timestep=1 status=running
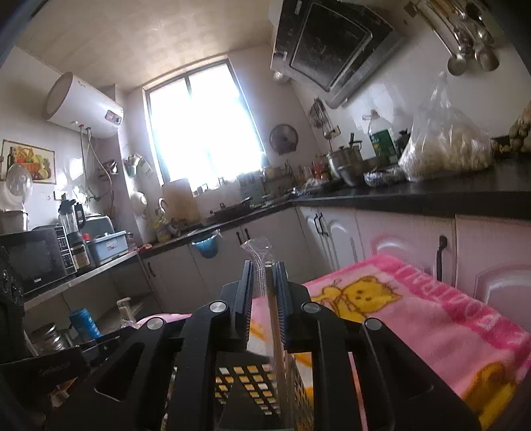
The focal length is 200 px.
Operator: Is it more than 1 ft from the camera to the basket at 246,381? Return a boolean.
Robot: false
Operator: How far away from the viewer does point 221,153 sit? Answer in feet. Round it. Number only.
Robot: 7
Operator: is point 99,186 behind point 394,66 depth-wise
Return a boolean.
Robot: true
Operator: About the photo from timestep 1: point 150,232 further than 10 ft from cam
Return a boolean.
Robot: false
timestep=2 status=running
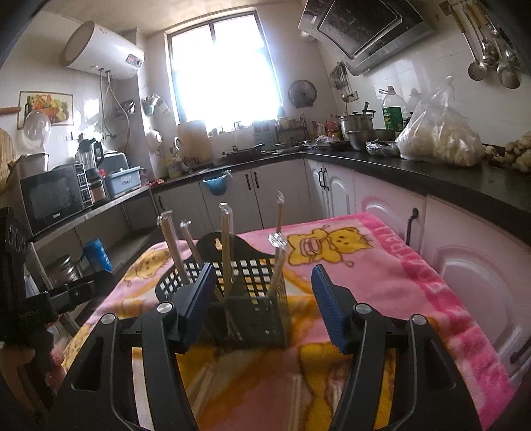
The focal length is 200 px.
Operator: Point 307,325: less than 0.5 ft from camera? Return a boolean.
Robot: false
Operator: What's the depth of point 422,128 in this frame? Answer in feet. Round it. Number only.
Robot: 1
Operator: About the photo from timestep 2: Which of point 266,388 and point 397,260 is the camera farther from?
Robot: point 397,260
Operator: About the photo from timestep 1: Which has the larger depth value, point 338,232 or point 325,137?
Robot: point 325,137
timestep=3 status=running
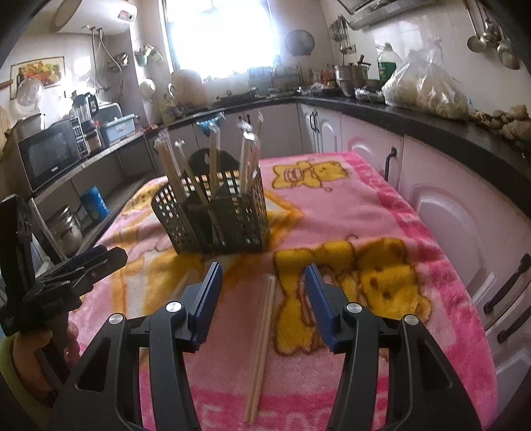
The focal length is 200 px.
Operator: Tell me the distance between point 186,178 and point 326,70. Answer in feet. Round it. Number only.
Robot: 6
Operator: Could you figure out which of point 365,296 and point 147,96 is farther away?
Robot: point 147,96
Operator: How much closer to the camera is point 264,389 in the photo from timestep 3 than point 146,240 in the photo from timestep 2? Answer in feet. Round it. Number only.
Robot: 4
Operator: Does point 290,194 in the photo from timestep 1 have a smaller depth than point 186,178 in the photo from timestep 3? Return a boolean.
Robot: false
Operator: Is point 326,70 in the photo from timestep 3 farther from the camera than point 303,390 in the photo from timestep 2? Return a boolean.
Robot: true
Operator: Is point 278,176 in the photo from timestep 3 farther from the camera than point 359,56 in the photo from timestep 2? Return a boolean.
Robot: false
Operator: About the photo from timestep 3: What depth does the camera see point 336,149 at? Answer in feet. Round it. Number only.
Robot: 3
